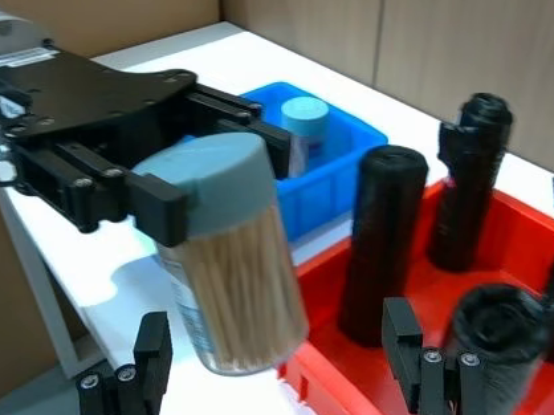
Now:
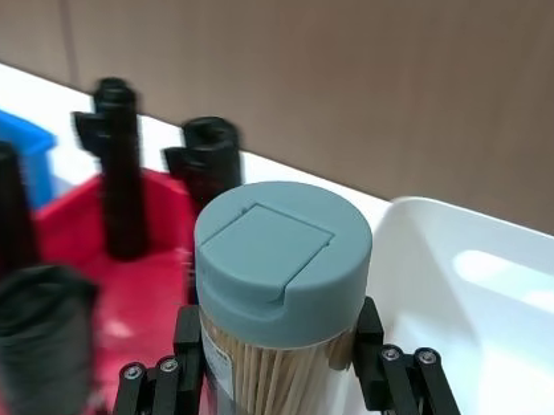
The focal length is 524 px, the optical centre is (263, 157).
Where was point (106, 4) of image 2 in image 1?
[430, 10]
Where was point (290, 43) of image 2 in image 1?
out of view
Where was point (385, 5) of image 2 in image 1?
out of view
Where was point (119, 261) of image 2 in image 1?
[442, 271]
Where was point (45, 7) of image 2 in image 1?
[362, 8]
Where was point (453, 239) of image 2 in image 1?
out of view
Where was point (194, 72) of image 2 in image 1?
[517, 87]
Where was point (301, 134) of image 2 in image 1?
out of view
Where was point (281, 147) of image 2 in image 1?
out of view
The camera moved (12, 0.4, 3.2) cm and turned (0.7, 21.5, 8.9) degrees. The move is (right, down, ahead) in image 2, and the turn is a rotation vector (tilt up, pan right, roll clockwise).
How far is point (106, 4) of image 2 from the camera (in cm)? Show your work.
Same point in image 1: (430, 10)
Lens distortion: small
With the camera's turn undone = (430, 10) rotated by (-0.7, -21.5, -8.9) degrees = (206, 14)
Shift in x = 206 - 106 = 100 px
Pixels from centre = 206 - 263 = -57 px
Depth = (focal length · move right - pixels from centre · move ahead) / shift = (524 · 12 - (-57) · 3.2) / 100 = (6288 - (-182.4)) / 100 = 6470.4 / 100 = 64.7 cm
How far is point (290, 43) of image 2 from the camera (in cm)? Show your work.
Same point in image 1: out of view, so can't triangulate
Depth ≈ 54.0 cm
